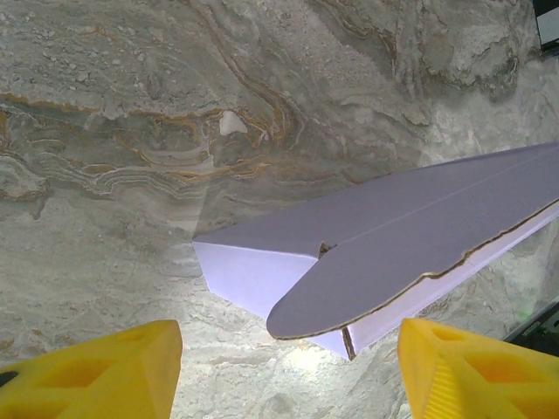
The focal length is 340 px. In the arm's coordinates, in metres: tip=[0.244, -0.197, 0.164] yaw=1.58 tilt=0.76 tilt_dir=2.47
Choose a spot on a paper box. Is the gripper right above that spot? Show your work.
Paper box: at (334, 266)
Going straight down, the gripper lands at: (169, 287)
Offset right in the picture ≈ 0.020 m
Offset up in the picture ≈ 0.019 m
Picture right, in the arm's axes = (cos(yaw), sin(yaw)) = (cos(1.58), sin(1.58)) = (-0.009, 1.000)
Picture up, in the arm's axes = (-sin(yaw), cos(yaw)) = (-1.000, -0.009)
Move = offset right × picture right + offset up × picture up = 0.020 × (-0.009, 1.000) + 0.019 × (-1.000, -0.009) = (-0.019, 0.020) m
Goal = tip + move = (0.244, -0.197) + (-0.019, 0.020) = (0.225, -0.177) m
Distance to move = √((-0.019)² + 0.020²) = 0.028 m
Lined up (within 0.02 m)? 0.028 ≥ 0.02, so no
